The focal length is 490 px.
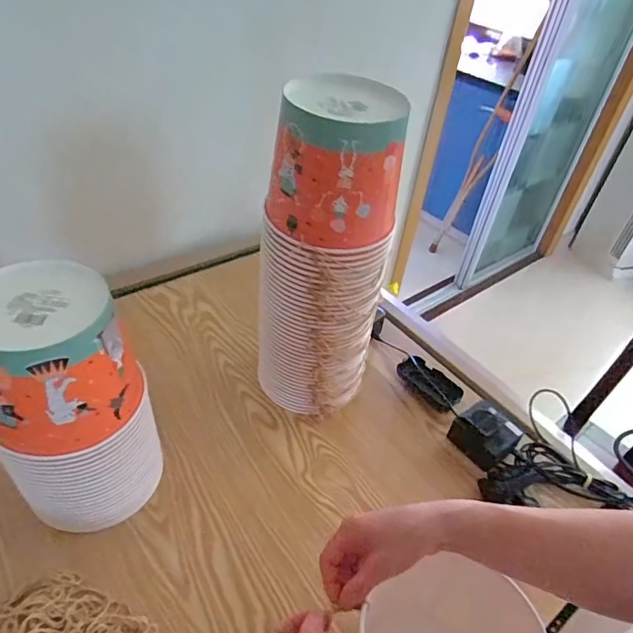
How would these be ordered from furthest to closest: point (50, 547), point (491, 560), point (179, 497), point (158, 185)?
point (158, 185), point (179, 497), point (50, 547), point (491, 560)

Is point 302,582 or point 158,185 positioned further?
point 158,185

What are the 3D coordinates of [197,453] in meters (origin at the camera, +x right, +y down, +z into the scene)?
(-0.168, 0.195, 0.676)

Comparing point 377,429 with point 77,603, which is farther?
point 377,429

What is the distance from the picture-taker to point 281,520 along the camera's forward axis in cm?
61.1

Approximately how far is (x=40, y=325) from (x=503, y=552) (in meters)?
0.45

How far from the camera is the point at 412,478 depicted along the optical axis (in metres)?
0.67

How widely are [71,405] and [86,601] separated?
22.9cm

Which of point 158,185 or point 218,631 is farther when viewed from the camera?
point 158,185

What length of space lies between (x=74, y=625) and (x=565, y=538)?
1.540ft

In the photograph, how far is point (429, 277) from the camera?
264.7 cm

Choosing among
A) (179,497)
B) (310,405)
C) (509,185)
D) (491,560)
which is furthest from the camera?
(509,185)

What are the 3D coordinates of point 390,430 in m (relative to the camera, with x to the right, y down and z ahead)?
(0.112, 0.174, 0.728)

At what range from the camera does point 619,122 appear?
2.16 metres

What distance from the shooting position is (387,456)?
693mm

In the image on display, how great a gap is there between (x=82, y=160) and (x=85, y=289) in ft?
1.23

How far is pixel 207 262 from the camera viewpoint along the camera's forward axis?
94.5 centimetres

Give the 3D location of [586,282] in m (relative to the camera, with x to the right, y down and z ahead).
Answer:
(1.436, -0.175, 2.601)

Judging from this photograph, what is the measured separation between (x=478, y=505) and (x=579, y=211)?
243.2 centimetres

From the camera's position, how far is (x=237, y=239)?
0.92 m

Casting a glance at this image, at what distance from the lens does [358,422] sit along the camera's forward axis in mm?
732

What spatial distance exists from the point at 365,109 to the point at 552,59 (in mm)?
1638

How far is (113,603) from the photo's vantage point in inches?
19.98
